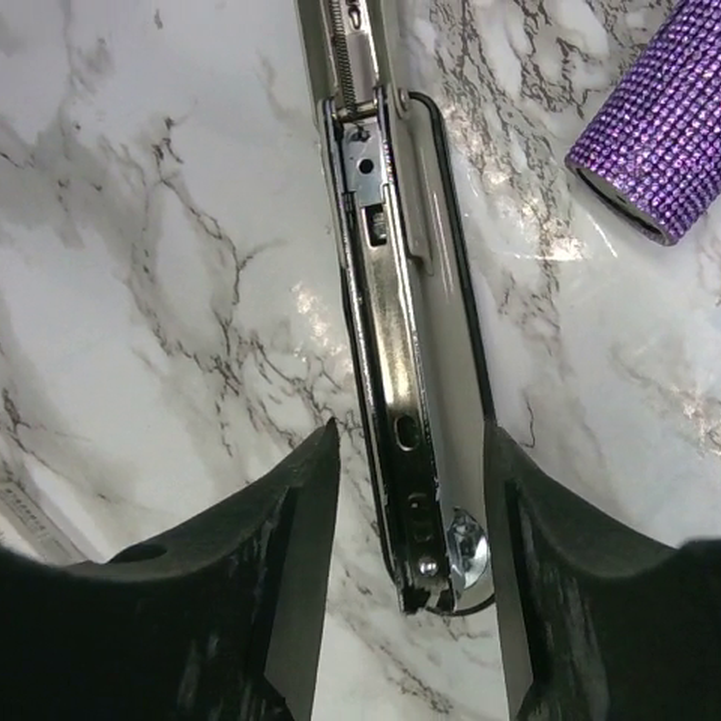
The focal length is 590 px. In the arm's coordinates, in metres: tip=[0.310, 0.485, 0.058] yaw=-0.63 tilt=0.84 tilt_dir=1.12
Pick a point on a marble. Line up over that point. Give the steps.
Marble: pixel (149, 337)
Going straight down, the gripper lands at: (417, 436)
Error right in the picture ≈ -0.102 m
Error up in the picture ≈ 0.027 m
Picture right, in the arm's axes = (cos(yaw), sin(yaw)) = (cos(-0.63), sin(-0.63)) = (0.808, -0.589)
Picture up, in the arm's axes = (-sin(yaw), cos(yaw)) = (0.589, 0.808)
Move = error right * picture right + error up * picture up = -0.102 * (0.808, -0.589) + 0.027 * (0.589, 0.808) = (-0.067, 0.082) m
Target = tip + move = (0.310, 0.485) + (-0.067, 0.082) = (0.243, 0.567) m
Distance to move = sqrt((-0.067)^2 + 0.082^2) = 0.106 m
Lined up already (within 0.02 m)? 0.106 >= 0.02, so no
